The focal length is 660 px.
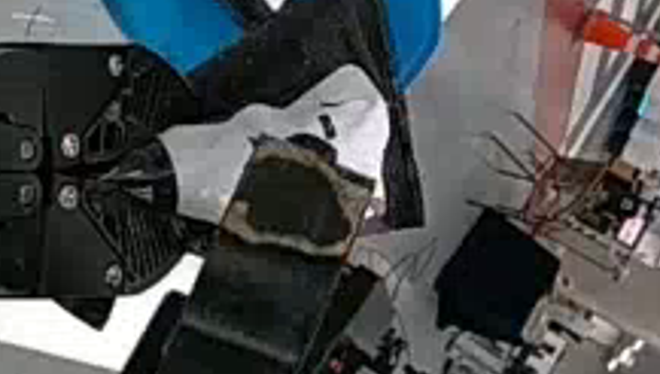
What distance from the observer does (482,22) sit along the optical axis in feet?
10.448

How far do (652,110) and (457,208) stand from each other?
17.906ft

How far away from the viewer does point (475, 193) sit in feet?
15.012

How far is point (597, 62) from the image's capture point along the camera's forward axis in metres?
5.851

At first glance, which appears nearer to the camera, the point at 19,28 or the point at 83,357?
the point at 19,28

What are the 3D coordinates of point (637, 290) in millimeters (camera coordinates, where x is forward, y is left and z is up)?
(7509, -3661, -1239)

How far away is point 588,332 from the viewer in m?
8.262

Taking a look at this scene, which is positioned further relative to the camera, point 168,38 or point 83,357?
point 83,357

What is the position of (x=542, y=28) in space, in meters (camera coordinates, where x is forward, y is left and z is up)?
(4.040, -1.356, 1.008)

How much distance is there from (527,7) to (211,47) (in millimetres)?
3516

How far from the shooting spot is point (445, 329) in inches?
229.71

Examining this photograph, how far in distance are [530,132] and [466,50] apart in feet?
6.990

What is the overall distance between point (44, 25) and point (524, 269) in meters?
4.814

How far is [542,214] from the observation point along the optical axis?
4.976 m

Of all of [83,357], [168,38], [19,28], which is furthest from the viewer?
[83,357]

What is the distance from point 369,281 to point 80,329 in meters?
2.205

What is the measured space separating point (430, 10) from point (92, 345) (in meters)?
0.387

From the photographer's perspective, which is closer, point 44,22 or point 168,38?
point 44,22

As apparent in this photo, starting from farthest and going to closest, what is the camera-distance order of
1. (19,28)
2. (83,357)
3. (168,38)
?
(83,357) > (168,38) > (19,28)

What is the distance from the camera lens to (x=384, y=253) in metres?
3.630

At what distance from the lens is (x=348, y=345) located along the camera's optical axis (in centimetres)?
262.5

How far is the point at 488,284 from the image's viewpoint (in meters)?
4.873

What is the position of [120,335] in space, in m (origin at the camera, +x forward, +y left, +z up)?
(0.552, 0.166, -0.120)
